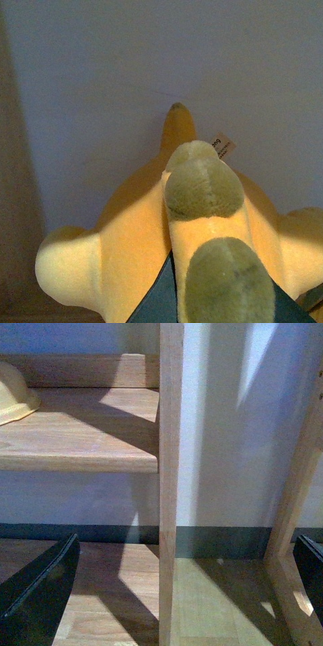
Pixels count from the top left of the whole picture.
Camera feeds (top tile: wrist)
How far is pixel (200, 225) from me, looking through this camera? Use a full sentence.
Seen from the camera, pixel (200, 225) lies at a depth of 7.1cm.

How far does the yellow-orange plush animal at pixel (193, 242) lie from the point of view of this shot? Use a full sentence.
The camera is separated from the yellow-orange plush animal at pixel (193, 242) by 7.0cm.

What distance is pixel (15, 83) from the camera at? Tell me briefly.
The distance from the camera to pixel (15, 83) is 29.3cm.

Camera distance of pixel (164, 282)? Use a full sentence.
The distance between the camera and pixel (164, 282) comes out to 6.9cm.

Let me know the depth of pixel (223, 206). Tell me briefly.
Along the camera's viewing axis, pixel (223, 206) is 7.2cm out.

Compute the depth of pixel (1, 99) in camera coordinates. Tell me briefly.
The depth of pixel (1, 99) is 28.8cm.

